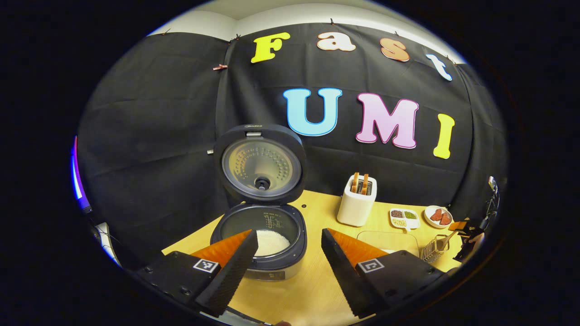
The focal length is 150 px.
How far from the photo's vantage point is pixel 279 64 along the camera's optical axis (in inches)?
27.37

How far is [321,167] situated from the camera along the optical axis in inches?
31.14

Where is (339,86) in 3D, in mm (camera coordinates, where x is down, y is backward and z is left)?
(-480, -625, -262)

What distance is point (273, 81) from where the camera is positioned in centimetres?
75.0

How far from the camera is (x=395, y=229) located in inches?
16.44

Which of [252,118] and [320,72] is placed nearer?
[320,72]

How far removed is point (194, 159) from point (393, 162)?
1.199 meters

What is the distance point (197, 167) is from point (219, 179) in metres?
0.234

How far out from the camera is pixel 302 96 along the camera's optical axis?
28.33 inches

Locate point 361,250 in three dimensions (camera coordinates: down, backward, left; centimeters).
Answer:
(7.4, -8.4, -5.6)

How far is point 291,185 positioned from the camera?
0.387 m

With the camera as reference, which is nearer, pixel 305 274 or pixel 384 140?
pixel 305 274

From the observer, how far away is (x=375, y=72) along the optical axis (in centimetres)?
50.0

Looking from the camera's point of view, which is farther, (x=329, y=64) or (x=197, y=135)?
(x=197, y=135)

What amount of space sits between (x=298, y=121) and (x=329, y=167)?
33.9 cm

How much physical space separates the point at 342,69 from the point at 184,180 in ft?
3.932

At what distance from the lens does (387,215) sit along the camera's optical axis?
0.529m
